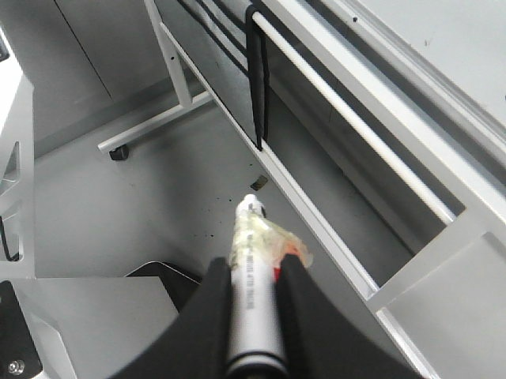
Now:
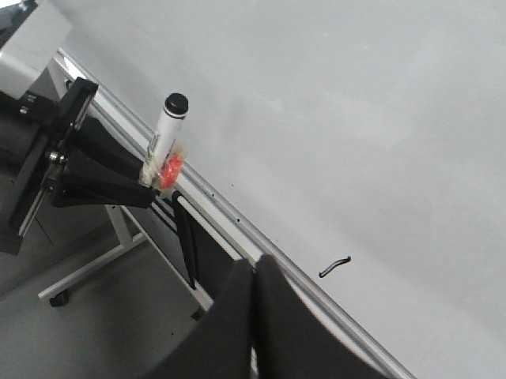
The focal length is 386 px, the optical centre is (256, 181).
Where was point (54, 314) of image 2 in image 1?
[115, 167]
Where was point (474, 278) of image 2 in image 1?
out of view
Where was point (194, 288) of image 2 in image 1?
[261, 148]
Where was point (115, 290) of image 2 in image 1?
[173, 151]
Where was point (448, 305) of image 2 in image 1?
out of view
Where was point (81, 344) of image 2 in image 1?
[141, 198]
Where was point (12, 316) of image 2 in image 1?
[75, 164]
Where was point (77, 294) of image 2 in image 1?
[137, 151]
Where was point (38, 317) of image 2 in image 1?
[99, 168]
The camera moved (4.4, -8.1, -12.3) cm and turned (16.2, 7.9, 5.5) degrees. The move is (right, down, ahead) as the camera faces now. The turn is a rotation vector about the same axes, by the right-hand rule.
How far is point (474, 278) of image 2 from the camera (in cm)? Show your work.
Match in image 1: out of view, so can't triangulate
Depth ~ 21.6 cm
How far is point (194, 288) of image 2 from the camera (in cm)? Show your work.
Match in image 1: (261, 148)
Lens distortion: small
Without the rotation = (261, 148) rotated by (-16.2, -7.9, -5.5) degrees = (209, 261)
Disparity in y = 261 - 288 = -27 px
Pixels from centre = 261 - 181 = 80 px
Depth = (focal length * move down - pixels from centre * move ahead) / disparity = (386 * (-8.1) - 80 * (-12.3)) / (-27) = (-3126.6 - (-984)) / (-27) = -2142.6 / (-27) = 79.4 cm
